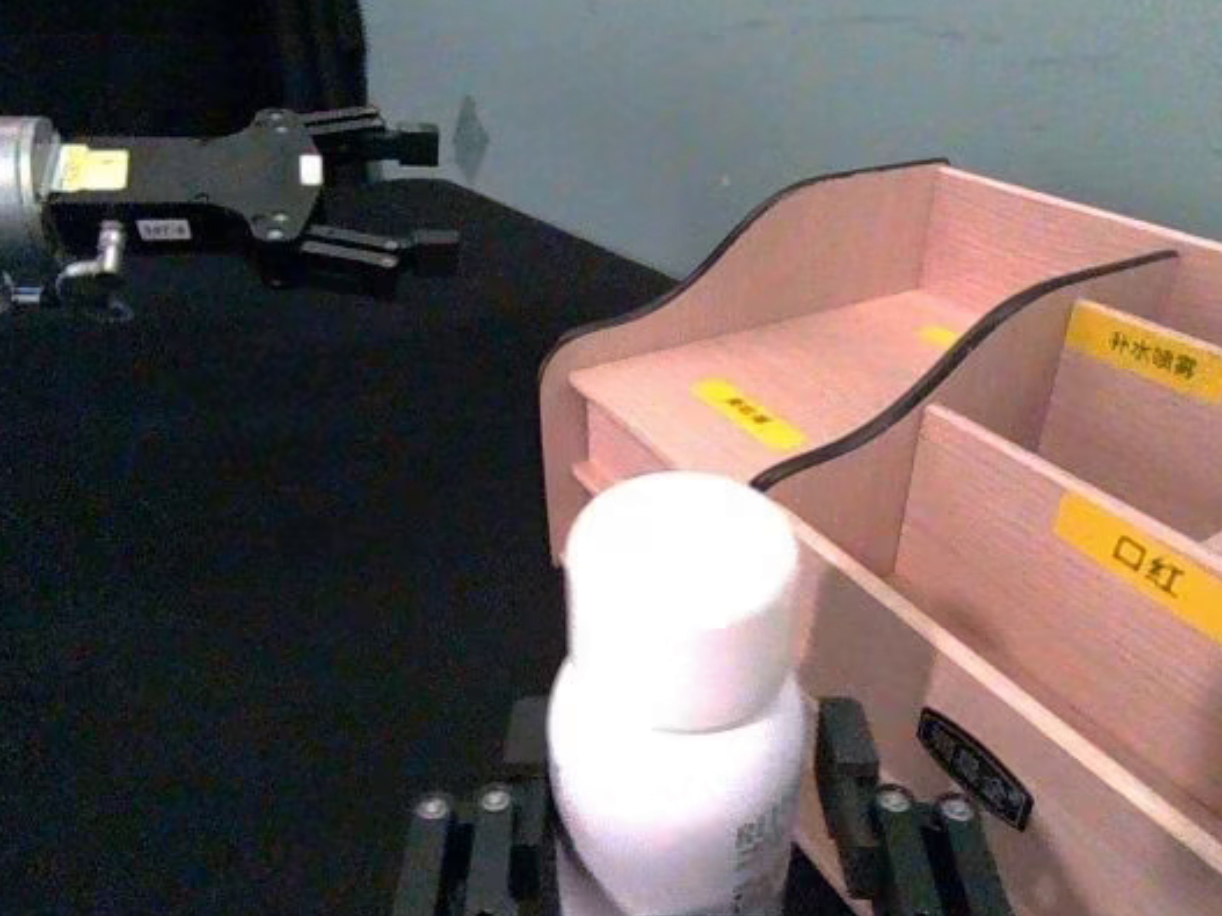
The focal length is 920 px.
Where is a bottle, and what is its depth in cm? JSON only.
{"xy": [675, 708], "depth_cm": 12.5}
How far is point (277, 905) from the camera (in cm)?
24.0
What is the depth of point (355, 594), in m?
0.35
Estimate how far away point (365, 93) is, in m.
0.97
